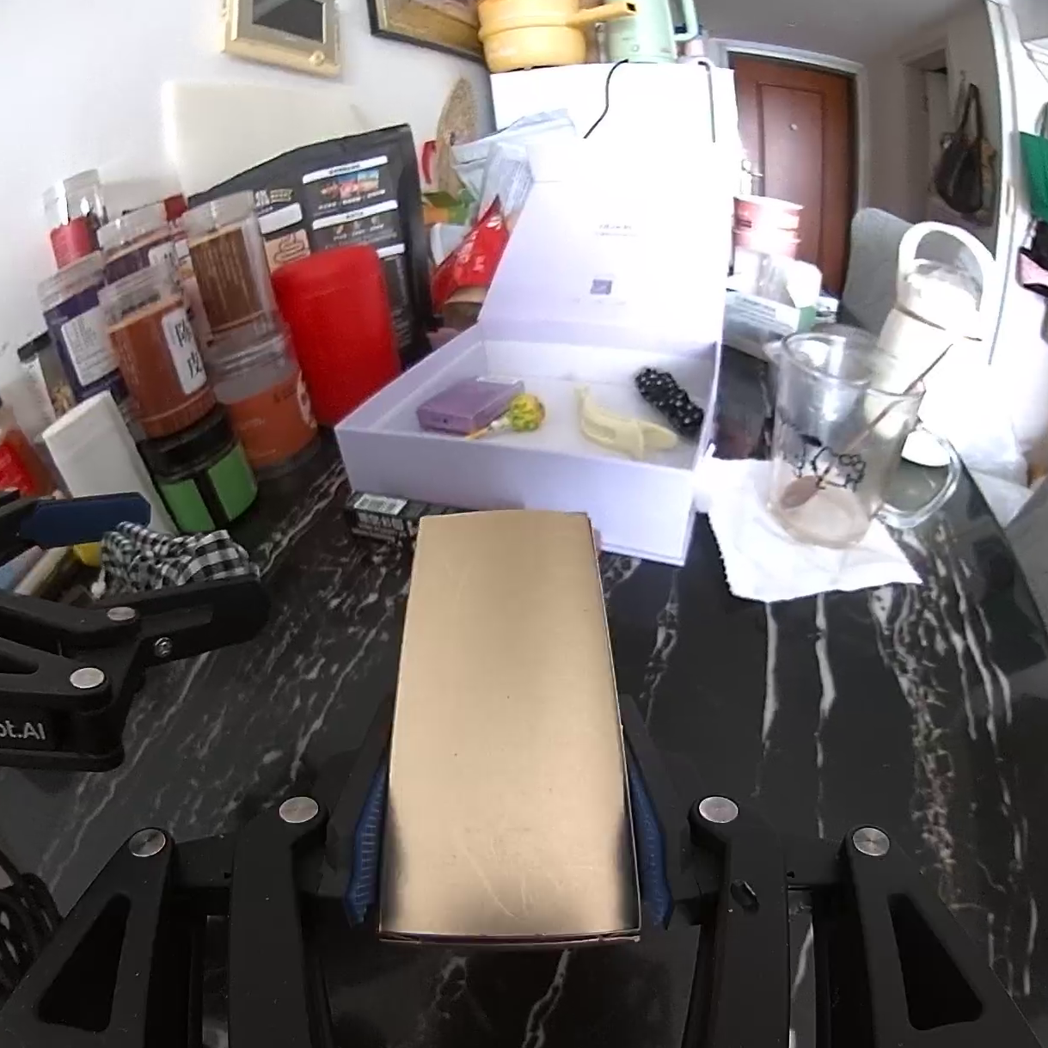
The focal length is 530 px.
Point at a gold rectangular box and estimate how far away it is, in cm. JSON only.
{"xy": [508, 805], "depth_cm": 8.8}
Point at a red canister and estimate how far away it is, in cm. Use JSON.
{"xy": [331, 296], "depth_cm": 37.1}
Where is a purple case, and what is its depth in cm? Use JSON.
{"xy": [465, 405], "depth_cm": 39.9}
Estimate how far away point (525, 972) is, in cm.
14.2
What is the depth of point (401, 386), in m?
0.375
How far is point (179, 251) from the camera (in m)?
0.342
